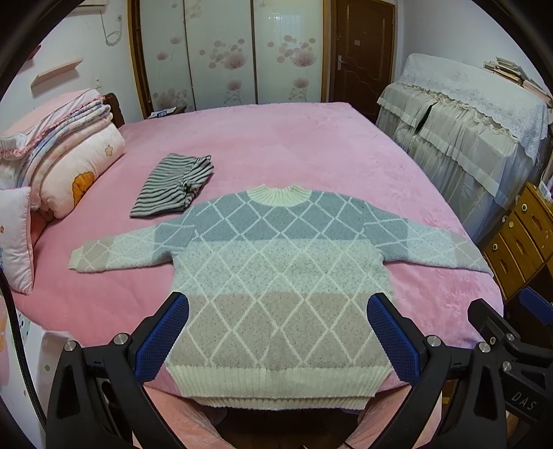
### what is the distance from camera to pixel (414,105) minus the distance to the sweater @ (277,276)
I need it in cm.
71.8 cm

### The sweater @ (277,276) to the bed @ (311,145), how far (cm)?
60.7 cm

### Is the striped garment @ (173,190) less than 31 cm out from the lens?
no

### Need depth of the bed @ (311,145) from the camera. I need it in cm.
78.9 cm

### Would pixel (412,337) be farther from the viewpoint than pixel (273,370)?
no

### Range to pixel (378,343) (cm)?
29.0 cm

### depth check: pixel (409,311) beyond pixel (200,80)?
no

